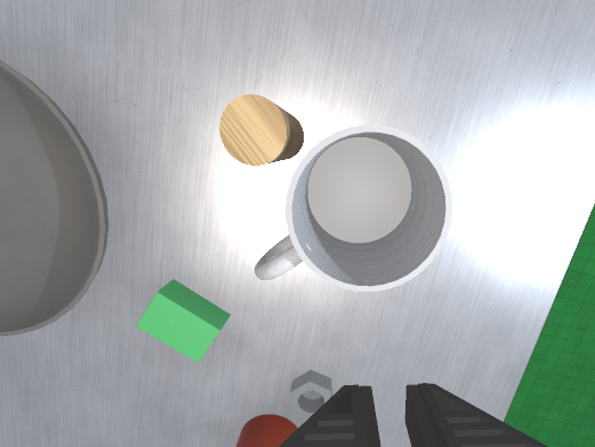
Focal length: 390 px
Determine whether the cylinder @ [259, 130] is within 310 millimetres of the end-effector fingertips.
[A] Yes
[B] No
Answer:
[A]
Tool tip moves 110 millimetres along its heading. Still short of the mug @ [363, 210] afterwards?
[A] Yes
[B] No
Answer:
[A]
Depth of the block @ [183, 320] from the viewer?
[A] 56 millimetres
[B] 270 millimetres
[C] 123 millimetres
[D] 594 millimetres
Answer:
[B]
Check whether the nut @ [310, 383] lies right of the TCP.
[A] Yes
[B] No
Answer:
[B]
Along the approach axis only, how far from the fingertips to the nut @ [310, 383]?
[A] 357 millimetres
[B] 192 millimetres
Answer:
[B]
what sideways move puts the gripper in line with the block @ [183, 320]?
[A] right by 116 millimetres
[B] left by 116 millimetres
Answer:
[B]
Does reaching pixel [321, 344] mean moving the hand left or right?
[A] right
[B] left
Answer:
[B]
Report the distance pixel [321, 344] lies ahead of the fingertips along the gripper's heading.
[A] 209 millimetres
[B] 107 millimetres
Answer:
[A]
